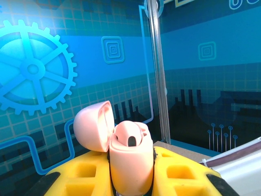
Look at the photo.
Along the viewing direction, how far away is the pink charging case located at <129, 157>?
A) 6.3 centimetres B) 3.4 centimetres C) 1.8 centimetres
A) 6.3 centimetres
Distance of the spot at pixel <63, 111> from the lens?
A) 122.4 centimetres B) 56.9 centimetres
B) 56.9 centimetres
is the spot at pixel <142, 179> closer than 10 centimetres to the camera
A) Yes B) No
A) Yes
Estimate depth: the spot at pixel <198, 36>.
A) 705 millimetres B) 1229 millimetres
A) 705 millimetres
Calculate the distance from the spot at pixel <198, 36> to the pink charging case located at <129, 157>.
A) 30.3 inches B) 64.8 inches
A) 30.3 inches
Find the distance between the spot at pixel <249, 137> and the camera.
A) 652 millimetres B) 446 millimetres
A) 652 millimetres
